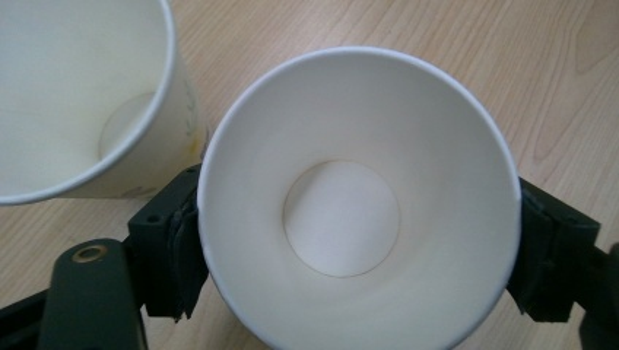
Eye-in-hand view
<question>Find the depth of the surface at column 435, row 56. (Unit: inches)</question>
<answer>6.7 in</answer>
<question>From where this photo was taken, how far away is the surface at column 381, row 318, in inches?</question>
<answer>3.3 in</answer>
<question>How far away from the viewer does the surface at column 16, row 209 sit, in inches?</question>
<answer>5.7 in</answer>
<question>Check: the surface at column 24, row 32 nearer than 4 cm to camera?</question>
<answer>Nope</answer>
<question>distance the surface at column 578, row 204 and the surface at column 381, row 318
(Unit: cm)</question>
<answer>14.0 cm</answer>
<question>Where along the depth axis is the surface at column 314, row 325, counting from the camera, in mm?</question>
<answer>80 mm</answer>
